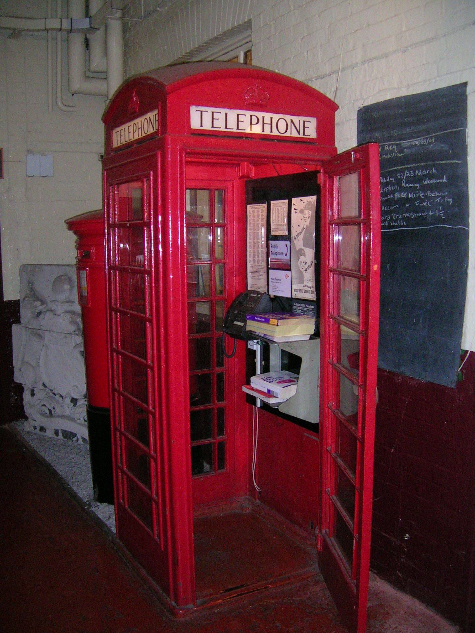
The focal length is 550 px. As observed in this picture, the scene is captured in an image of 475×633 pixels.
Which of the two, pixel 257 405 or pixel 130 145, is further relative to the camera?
pixel 257 405

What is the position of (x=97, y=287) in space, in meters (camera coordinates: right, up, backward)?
(-1.03, 0.22, -4.07)

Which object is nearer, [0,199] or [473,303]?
[473,303]

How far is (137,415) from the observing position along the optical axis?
132 inches

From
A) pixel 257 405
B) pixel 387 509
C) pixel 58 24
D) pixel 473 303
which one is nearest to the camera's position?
pixel 473 303

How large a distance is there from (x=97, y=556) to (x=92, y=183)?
4.08 metres

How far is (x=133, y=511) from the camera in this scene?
138 inches

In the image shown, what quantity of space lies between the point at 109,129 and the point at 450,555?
3.02m

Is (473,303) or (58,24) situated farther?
(58,24)

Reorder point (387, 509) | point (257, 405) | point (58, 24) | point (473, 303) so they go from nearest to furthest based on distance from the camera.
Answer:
point (473, 303) → point (387, 509) → point (257, 405) → point (58, 24)

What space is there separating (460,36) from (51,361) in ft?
14.9

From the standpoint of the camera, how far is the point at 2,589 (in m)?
3.25

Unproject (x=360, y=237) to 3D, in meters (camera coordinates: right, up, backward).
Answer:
(0.57, 0.37, -2.58)

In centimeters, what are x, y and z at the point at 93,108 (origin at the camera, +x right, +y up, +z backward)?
(-159, 229, -608)

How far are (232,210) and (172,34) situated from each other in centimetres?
231

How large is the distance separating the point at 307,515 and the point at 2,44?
5.39 meters

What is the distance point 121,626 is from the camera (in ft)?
9.60

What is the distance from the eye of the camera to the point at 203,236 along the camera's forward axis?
3.81m

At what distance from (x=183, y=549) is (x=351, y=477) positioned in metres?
1.00

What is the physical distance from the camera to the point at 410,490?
2.98m

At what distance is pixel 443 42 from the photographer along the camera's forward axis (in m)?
2.60

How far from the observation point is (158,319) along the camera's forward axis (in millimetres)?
2838

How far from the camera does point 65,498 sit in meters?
4.41
